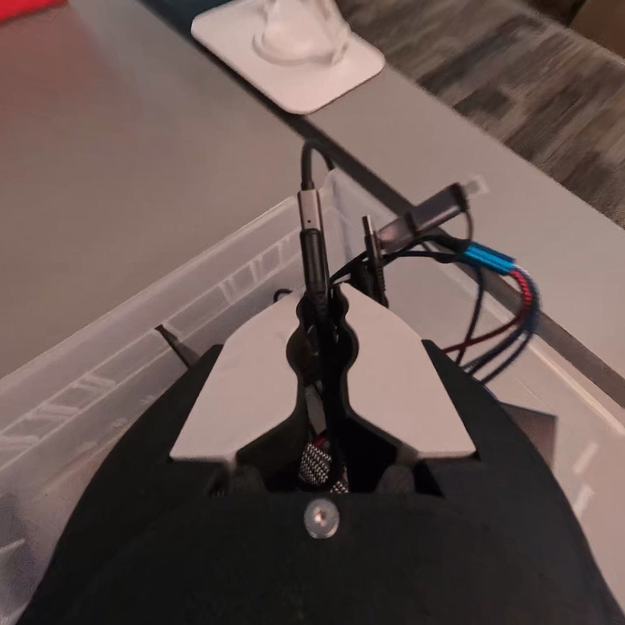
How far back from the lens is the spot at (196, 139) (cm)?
~33.3 cm
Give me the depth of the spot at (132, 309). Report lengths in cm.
~15.6 cm
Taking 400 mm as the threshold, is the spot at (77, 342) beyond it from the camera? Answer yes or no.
no
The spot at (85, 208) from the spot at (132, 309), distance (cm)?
~21.2 cm
